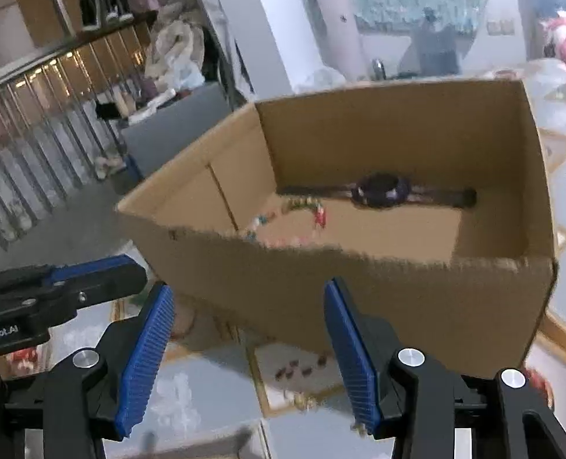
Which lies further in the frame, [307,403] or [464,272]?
[307,403]

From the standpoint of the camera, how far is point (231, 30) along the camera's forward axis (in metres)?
1.86

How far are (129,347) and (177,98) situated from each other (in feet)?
5.80

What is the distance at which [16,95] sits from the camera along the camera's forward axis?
6.108 feet

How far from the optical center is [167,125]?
5.269 ft

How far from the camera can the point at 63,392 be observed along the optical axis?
6.1 centimetres

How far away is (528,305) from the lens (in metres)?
0.12

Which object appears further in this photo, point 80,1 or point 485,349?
point 80,1

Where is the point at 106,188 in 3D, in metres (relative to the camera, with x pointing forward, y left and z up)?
(2.175, 1.176, 0.261)

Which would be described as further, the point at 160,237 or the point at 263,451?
the point at 160,237

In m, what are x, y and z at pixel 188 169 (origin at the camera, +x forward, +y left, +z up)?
(0.331, 0.090, 0.057)

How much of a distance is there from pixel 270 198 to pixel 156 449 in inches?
12.17

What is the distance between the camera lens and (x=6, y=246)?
195.3cm

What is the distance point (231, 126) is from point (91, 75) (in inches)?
100.86

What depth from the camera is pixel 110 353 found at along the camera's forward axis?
79 mm

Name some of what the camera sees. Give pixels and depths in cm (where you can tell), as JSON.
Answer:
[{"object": "open cardboard box", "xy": [357, 291]}, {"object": "dark wristwatch", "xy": [379, 190], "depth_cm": 35.0}]

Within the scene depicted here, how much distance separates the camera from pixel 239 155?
38.7 cm

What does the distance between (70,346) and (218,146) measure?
0.880 feet
